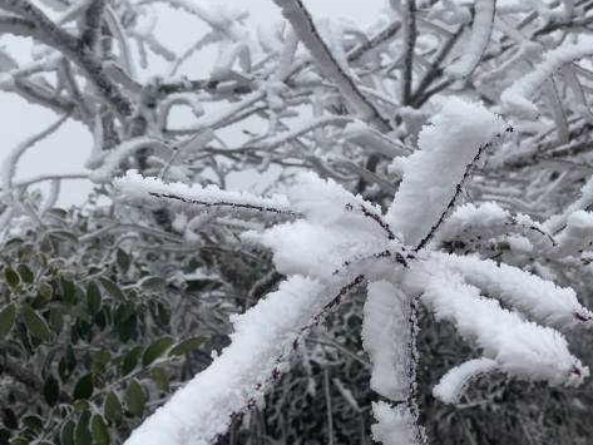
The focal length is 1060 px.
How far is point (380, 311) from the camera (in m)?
0.836
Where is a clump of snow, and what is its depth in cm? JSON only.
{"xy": [440, 166], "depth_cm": 77.2}
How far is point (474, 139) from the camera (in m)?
0.750
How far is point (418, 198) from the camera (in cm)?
79.8
